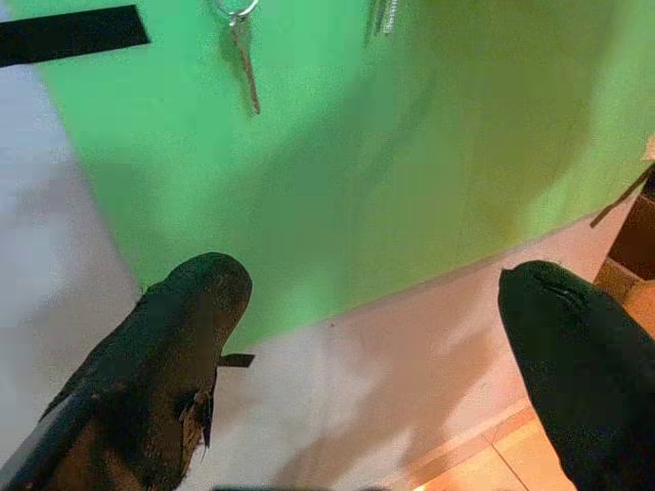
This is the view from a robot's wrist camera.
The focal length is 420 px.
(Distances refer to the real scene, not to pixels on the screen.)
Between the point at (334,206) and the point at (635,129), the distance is 36.0 cm.
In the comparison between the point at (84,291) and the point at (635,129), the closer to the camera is the point at (84,291).
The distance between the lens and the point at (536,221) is 46.2 cm.
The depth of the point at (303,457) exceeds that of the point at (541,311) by 49.1 cm.
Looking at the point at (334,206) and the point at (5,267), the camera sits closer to the point at (5,267).
